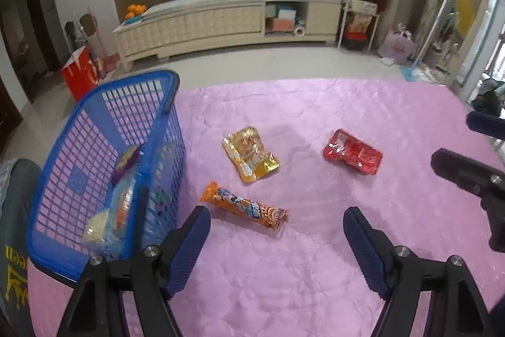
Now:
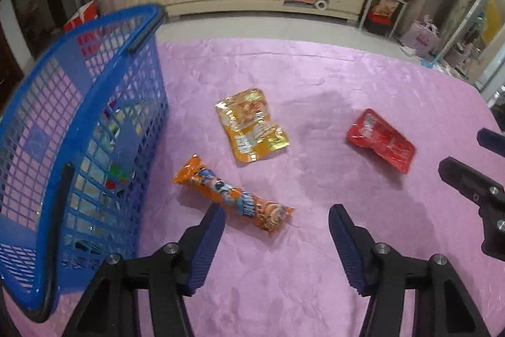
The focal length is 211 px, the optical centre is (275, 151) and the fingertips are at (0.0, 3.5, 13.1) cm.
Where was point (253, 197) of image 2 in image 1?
[258, 204]
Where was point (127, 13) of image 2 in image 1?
[145, 76]
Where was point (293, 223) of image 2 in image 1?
[289, 220]
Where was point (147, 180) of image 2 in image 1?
[177, 203]
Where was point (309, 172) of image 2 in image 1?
[297, 183]
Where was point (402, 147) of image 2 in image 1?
[370, 155]
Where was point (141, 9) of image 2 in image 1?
[158, 74]
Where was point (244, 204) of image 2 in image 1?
[252, 209]
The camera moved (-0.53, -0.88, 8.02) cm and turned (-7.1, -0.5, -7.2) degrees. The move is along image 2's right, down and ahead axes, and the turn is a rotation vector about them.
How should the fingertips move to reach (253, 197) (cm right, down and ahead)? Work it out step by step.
Match in image 1: (258, 204)
Lens distortion: small
With the camera's turn undone = (258, 204) rotated by (7.1, 0.5, 7.2) degrees = (255, 175)
Parallax in y = 175 - 197 = -22 px
Pixels from centre = 175 - 151 = 24 px
Depth = (focal length * move down - pixels from centre * move ahead) / parallax = (211 * (-0.88) - 24 * 8.02) / (-22) = (-185.68 - 192.48) / (-22) = -378.16 / (-22) = 17.2 cm
Right of the camera = (x - centre x) * depth / focal length = (253 - 275) * 17.2 / 211 = -1.8 cm
Down from the camera = (y - centre y) * depth / focal length = (197 - 151) * 17.2 / 211 = 3.7 cm
From the fingertips = (right, down, depth) - fingertips = (-1.8, 3.7, 17.2) - (0.0, 3.5, 13.1) = (-1.8, 0.2, 4.1) cm
Is that point where the fingertips would close? no
